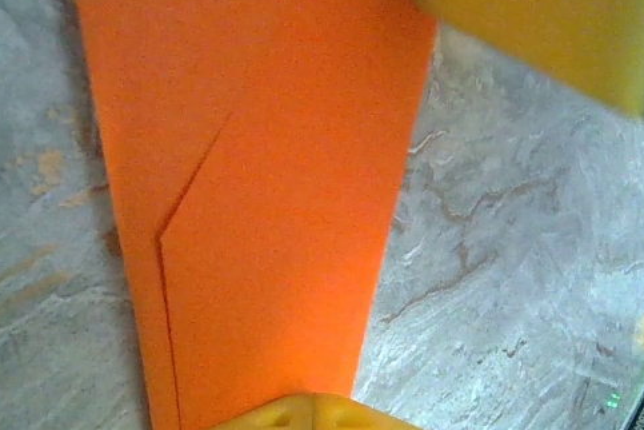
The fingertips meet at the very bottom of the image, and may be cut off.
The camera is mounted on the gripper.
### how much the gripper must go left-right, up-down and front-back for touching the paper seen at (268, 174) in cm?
You'd move 0.6 cm left, 4.6 cm up and 0.4 cm forward.

